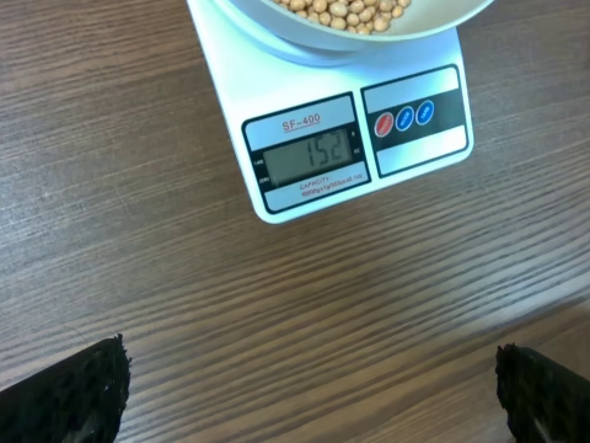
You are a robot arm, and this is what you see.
If the end effector should aim straight at the grey display @ (306, 153), what in-plane move is needed?
Answer:
0.9 cm left, 0.6 cm up
What is the remaining forward travel for the fingers to reach the grey display @ (306, 153)?
Answer:
roughly 15.5 cm
